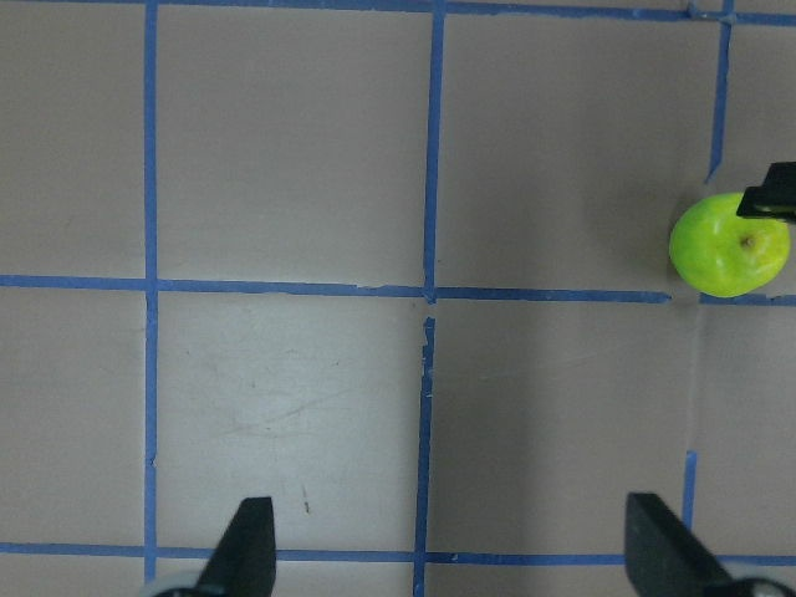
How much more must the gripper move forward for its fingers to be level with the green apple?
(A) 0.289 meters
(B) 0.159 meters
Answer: A
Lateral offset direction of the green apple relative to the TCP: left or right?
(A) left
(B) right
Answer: B
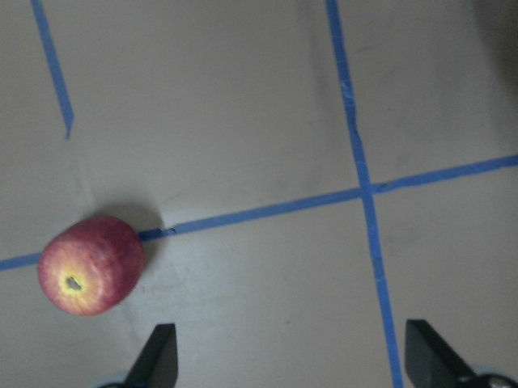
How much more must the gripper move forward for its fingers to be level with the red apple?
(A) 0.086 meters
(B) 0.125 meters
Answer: B
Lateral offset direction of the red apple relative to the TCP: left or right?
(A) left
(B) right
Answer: A
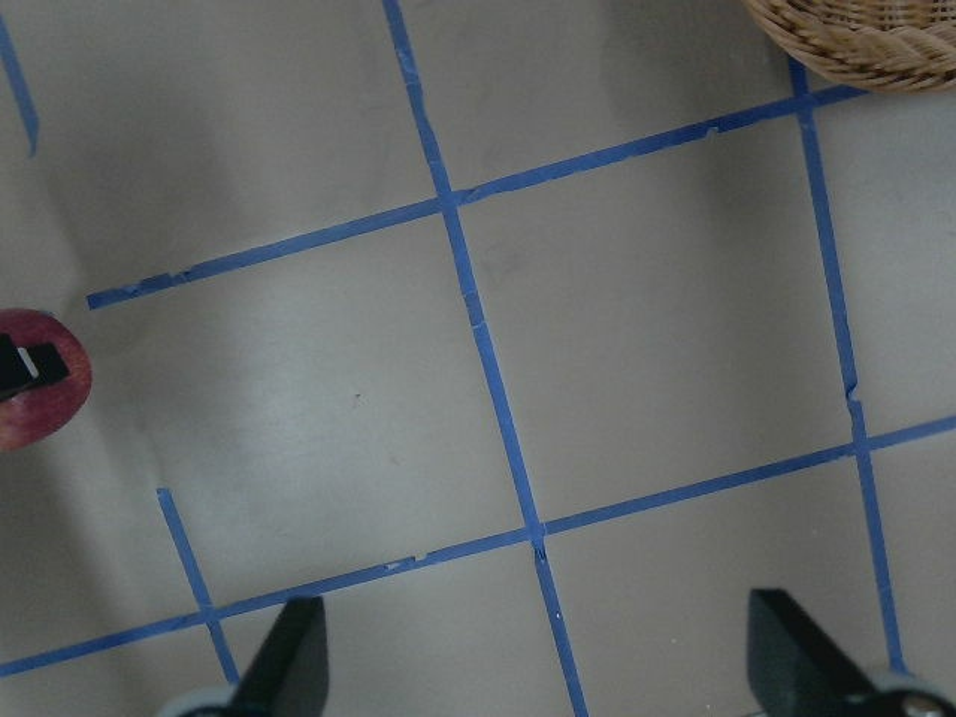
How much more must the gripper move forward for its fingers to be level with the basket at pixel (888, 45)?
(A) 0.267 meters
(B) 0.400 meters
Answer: A
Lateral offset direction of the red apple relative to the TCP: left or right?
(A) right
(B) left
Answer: B
